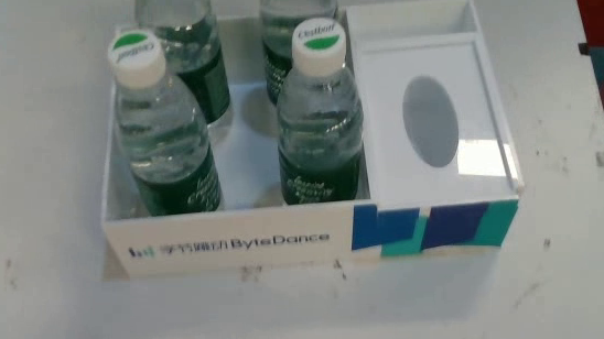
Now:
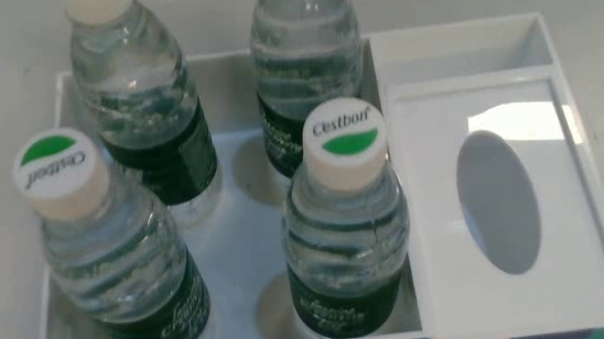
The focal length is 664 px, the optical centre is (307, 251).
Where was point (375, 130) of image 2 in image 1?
[337, 36]
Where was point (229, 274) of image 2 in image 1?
[235, 183]
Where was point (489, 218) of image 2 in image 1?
[424, 131]
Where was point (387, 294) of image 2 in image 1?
[347, 174]
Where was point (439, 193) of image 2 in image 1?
[389, 114]
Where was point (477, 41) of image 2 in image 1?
[426, 17]
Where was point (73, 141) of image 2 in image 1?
[146, 37]
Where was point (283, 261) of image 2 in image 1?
[276, 175]
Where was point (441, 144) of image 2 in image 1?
[393, 83]
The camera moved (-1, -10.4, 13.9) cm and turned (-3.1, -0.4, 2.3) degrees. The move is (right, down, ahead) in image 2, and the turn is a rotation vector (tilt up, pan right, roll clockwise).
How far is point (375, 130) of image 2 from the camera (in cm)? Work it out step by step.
Same point in image 1: (337, 36)
Lens distortion: small
Corrected for the turn = (337, 36) rotated by (3.1, 0.4, -2.3) degrees = (333, -6)
Shift in y = -6 - 130 = -136 px
Pixels from centre = -6 - 251 = -257 px
Depth = (focal length * move down - pixels from centre * move ahead) / shift = (664 * (-10.4) - (-257) * 13.9) / (-136) = (-6905.6 - (-3572.3)) / (-136) = -3333.3 / (-136) = 24.5 cm
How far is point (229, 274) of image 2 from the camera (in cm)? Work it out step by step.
Same point in image 1: (235, 183)
Lens distortion: small
Corrected for the turn = (235, 183) rotated by (3.1, 0.4, -2.3) degrees = (236, 149)
Shift in y = 149 - 274 = -125 px
Pixels from centre = 149 - 251 = -102 px
Depth = (focal length * move down - pixels from centre * move ahead) / shift = (664 * (-10.4) - (-102) * 13.9) / (-125) = (-6905.6 - (-1417.8)) / (-125) = -5487.8 / (-125) = 43.9 cm
